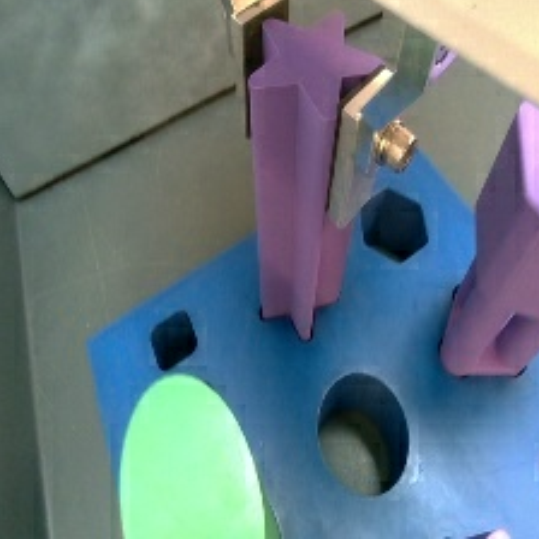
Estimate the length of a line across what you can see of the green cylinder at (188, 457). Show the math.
True span ≈ 3.0 cm
Edges: (121, 457), (251, 457)
Span in pixels = 251 - 121 = 130 px
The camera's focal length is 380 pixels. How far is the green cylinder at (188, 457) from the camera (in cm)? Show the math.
Depth = focal length * true span / span in pixels = 380 * 3.0 / 130 = 8.8 cm
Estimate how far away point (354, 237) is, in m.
0.232
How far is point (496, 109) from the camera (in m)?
0.345
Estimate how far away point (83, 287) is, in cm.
28.7
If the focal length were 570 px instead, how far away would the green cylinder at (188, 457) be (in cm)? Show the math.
Depth = focal length * true span / span in pixels = 570 * 3.0 / 130 = 13.2 cm
